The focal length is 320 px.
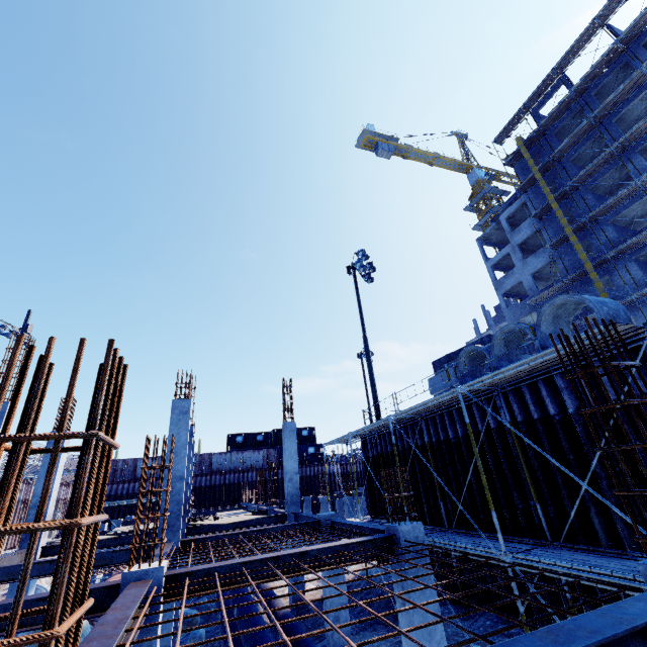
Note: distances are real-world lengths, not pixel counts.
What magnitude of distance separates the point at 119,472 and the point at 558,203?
52761 millimetres

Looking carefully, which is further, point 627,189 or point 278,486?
point 278,486

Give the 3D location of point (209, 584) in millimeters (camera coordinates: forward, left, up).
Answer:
(5078, 1785, -4102)

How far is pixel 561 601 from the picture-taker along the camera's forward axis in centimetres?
793

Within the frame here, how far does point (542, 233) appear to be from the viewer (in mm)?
33938

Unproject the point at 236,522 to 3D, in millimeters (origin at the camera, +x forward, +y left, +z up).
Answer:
(13406, 3624, -8232)

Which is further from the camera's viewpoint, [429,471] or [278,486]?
[278,486]

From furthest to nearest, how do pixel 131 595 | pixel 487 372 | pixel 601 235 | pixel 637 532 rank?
pixel 601 235
pixel 487 372
pixel 131 595
pixel 637 532

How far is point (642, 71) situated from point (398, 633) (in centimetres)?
4041

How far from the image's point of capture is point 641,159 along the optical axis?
26312 mm

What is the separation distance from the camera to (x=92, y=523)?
1.69 m

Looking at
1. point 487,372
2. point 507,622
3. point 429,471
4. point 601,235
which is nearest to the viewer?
point 507,622

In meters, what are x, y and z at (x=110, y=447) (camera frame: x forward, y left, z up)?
(2.07, 1.36, -0.79)

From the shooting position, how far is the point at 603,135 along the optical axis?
90.2ft

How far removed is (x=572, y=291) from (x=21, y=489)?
47.3 m

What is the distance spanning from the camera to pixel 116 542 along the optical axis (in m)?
12.9

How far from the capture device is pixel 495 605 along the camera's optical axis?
325 cm

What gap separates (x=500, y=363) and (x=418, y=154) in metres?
56.3

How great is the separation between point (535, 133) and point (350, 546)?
4204 centimetres

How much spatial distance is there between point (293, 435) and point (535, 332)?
39.1ft

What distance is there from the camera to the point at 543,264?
3362cm

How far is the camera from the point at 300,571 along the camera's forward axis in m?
6.07
